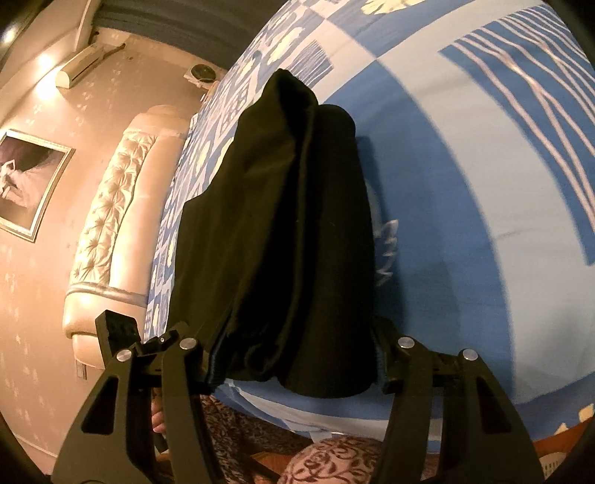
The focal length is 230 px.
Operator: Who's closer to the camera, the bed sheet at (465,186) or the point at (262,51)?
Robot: the bed sheet at (465,186)
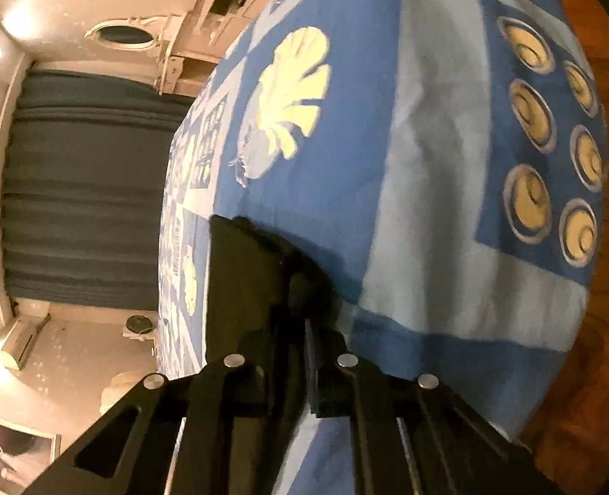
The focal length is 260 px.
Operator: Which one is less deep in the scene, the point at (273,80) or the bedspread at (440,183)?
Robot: the bedspread at (440,183)
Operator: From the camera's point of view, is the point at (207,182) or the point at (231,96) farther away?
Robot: the point at (207,182)
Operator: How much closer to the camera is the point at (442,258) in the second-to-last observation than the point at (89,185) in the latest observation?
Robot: 203.9 cm
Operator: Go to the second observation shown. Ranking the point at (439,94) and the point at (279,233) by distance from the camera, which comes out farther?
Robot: the point at (279,233)
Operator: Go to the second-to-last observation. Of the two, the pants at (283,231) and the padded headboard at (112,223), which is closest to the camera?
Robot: the pants
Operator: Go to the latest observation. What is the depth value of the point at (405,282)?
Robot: 10.1 cm
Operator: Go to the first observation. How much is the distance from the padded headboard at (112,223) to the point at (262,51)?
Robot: 127.8 cm
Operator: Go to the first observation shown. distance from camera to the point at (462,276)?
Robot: 7.8 cm
